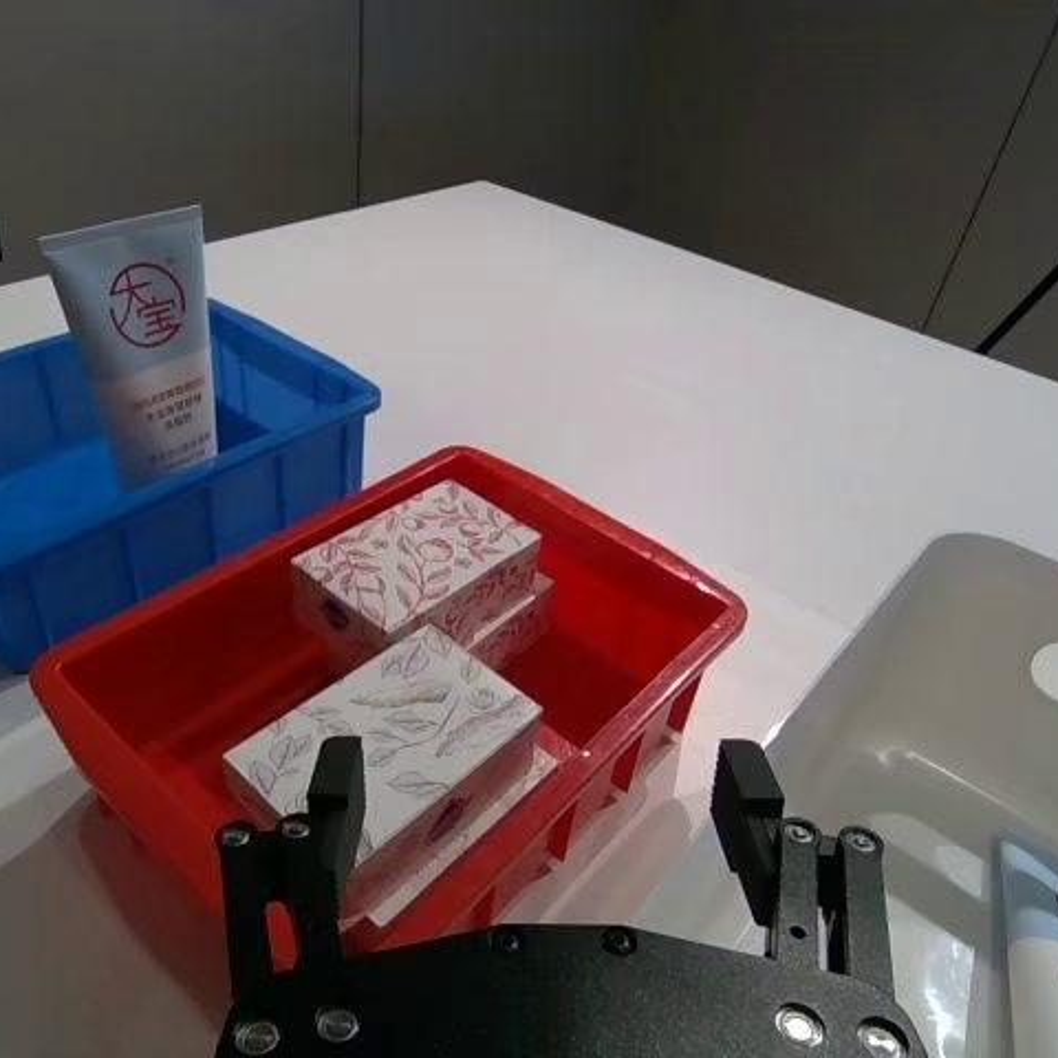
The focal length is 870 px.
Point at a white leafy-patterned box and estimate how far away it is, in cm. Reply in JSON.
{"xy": [446, 728], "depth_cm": 32.8}
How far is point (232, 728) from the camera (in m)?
0.393
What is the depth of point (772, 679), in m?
0.484
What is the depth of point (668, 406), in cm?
69.6
